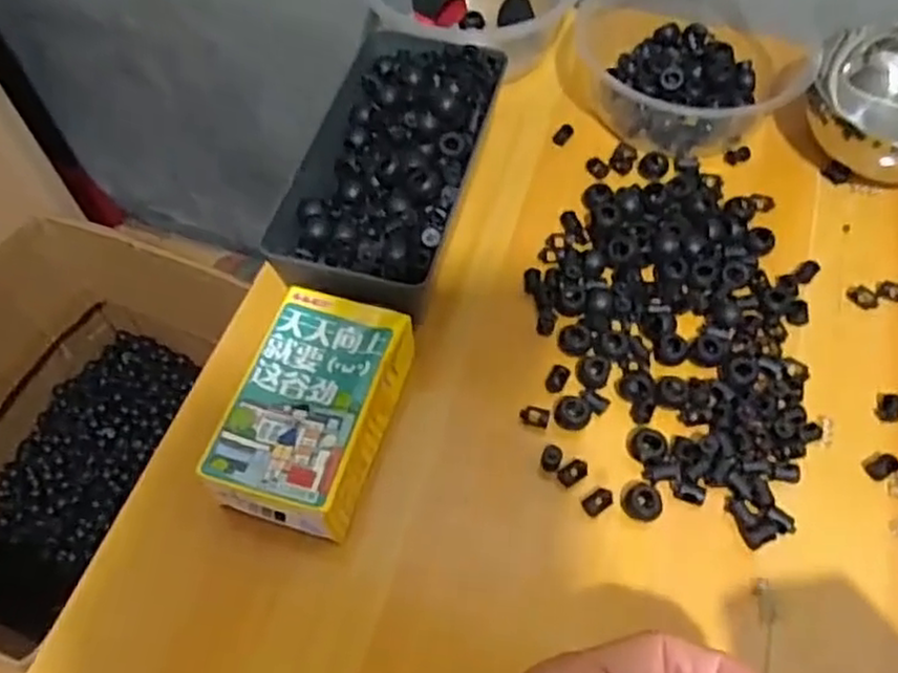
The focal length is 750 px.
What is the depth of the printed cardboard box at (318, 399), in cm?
35.9
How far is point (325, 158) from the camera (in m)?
0.402
